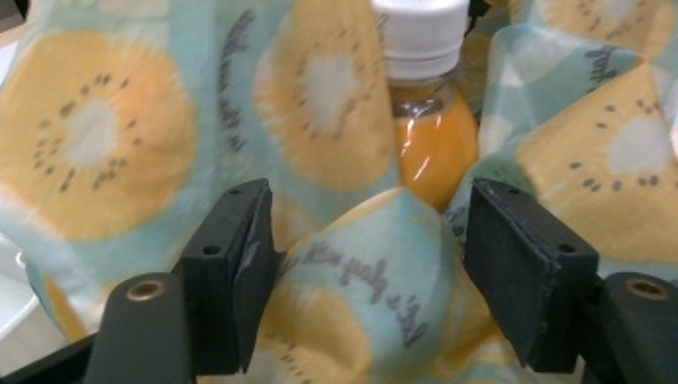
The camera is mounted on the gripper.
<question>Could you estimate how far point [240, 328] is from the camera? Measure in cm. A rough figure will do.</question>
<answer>8</answer>
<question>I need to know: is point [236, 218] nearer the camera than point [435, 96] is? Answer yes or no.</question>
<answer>yes</answer>
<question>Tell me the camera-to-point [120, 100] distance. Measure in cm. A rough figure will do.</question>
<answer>12</answer>
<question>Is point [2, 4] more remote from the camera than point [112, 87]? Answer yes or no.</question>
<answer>yes</answer>
